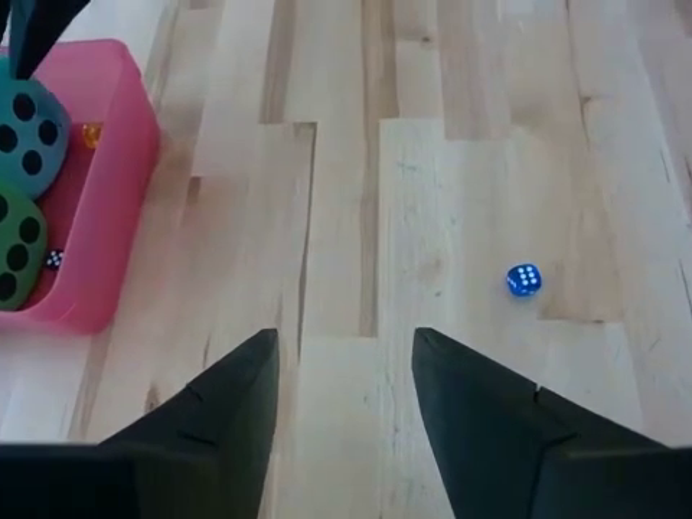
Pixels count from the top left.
Work out which of point (199, 415) and point (163, 322) is closer to the camera.
=> point (199, 415)
I need the actual distance from point (684, 97) to point (163, 322), not the on-screen one.
=> 36.2 centimeters
What distance is point (133, 67) from the camera at?
=> 29.1 centimeters
What's the range from the camera to point (684, 97)?
=> 32.1 centimeters
Which object has the greater depth, point (221, 32) or point (41, 75)?
=> point (221, 32)
Is it more than 80 centimeters from the camera to point (240, 110)?
=> no
